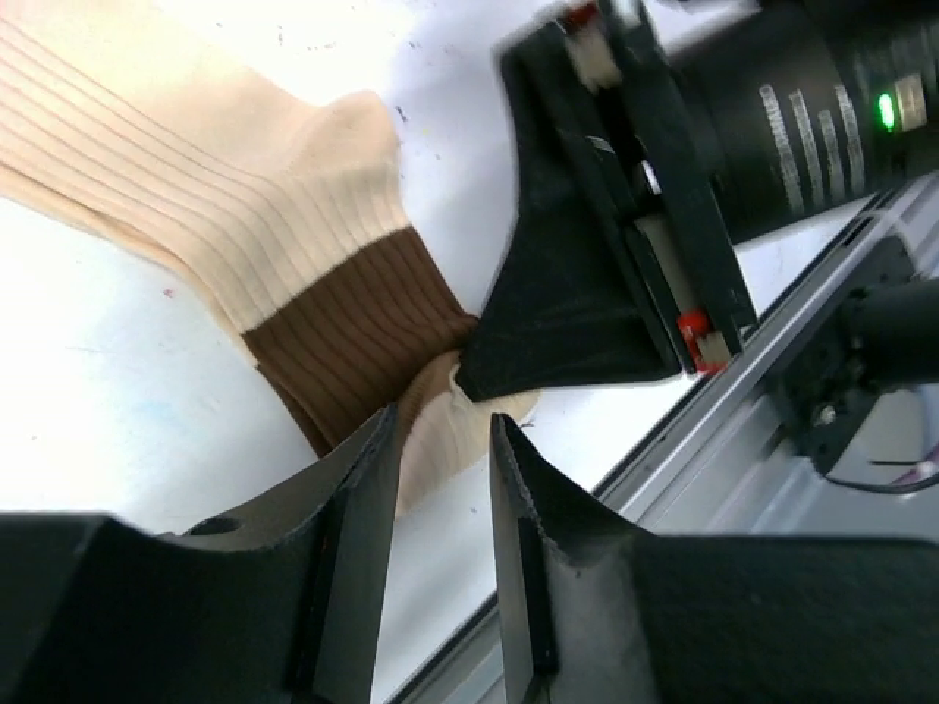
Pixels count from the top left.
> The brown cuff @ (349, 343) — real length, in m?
around 0.075 meters
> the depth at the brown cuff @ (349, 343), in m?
around 0.204 meters
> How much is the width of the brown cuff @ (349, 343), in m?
around 0.050 meters
